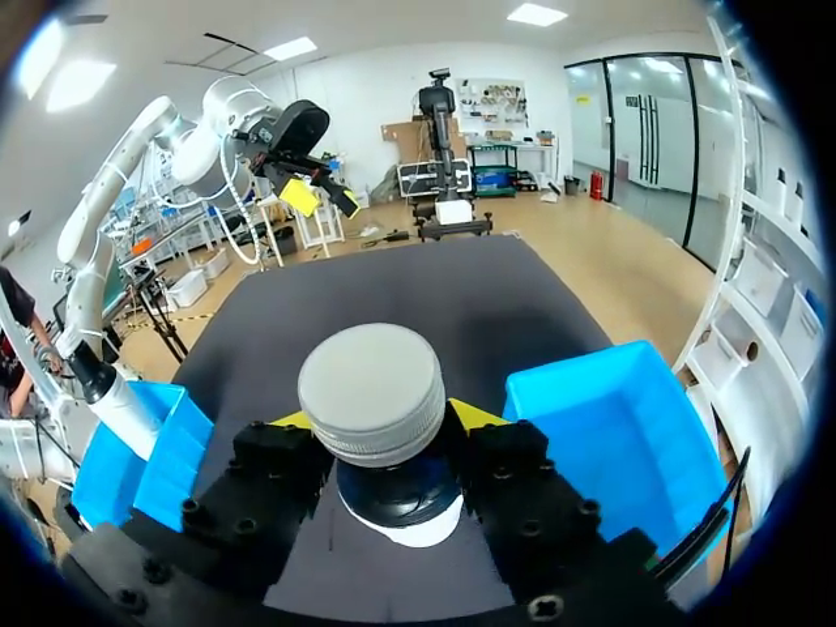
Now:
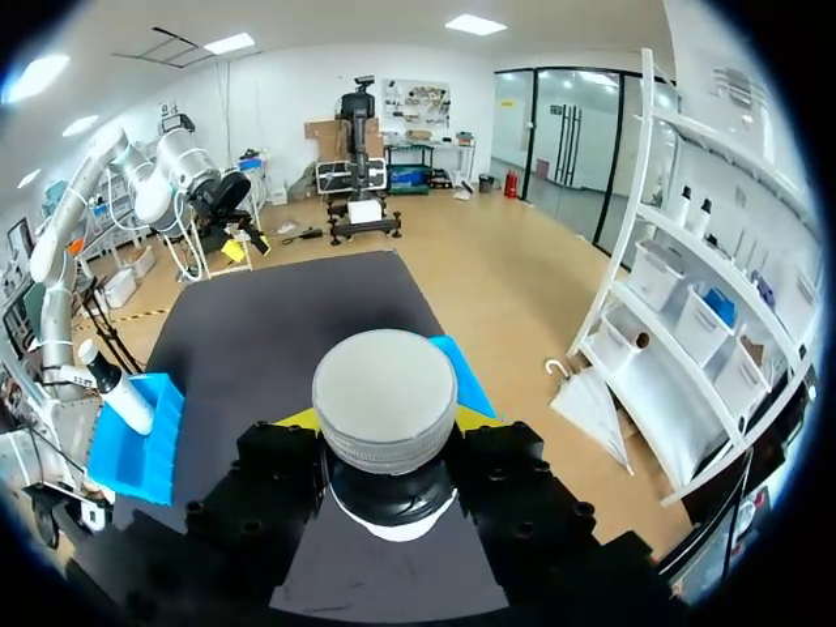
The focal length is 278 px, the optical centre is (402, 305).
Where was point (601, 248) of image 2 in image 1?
[691, 252]
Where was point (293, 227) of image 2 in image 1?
[377, 230]
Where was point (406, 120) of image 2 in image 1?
[485, 120]
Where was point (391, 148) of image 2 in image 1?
[473, 148]
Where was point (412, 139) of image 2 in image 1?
[493, 139]
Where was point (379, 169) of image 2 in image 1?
[463, 170]
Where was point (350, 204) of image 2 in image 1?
[438, 204]
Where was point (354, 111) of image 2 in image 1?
[434, 105]
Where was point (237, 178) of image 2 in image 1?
[305, 106]
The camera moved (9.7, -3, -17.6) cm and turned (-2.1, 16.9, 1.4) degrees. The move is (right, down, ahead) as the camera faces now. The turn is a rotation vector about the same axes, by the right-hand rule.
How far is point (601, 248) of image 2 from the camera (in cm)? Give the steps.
In image 1: (691, 252)
Lens distortion: too large to triangulate
Estimated depth ≈ 268.7 cm
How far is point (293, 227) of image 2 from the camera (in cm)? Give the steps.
In image 1: (377, 230)
Lens distortion: too large to triangulate
Estimated depth ≈ 286.8 cm
